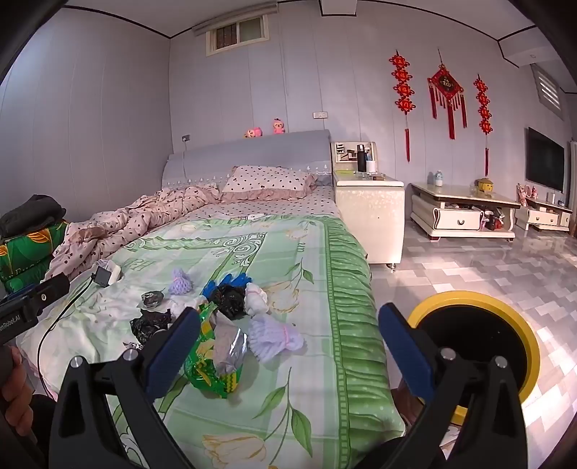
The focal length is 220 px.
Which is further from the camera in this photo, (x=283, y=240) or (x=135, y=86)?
(x=135, y=86)

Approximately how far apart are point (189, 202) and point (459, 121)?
10.236 feet

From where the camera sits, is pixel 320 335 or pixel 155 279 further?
pixel 155 279

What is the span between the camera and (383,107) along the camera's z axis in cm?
193.9

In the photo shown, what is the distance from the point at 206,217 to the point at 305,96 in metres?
1.759

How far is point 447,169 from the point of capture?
2.042 m

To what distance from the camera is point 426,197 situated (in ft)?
6.179

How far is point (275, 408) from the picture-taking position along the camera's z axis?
0.213 meters

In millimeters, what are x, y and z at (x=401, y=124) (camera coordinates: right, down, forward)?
(1264, -1359, 1975)

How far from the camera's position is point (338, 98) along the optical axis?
1996 millimetres

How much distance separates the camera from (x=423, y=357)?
62 millimetres

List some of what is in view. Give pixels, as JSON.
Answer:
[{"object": "yellow-rimmed bin", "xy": [476, 346]}]

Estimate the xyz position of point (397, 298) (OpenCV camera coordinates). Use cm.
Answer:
(62.9, 30.0, 114.7)

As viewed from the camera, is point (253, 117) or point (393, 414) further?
point (253, 117)

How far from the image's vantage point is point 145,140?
1975 millimetres

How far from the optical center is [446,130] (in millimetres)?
1857

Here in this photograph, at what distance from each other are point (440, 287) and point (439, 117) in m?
2.050

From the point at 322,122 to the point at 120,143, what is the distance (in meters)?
2.192
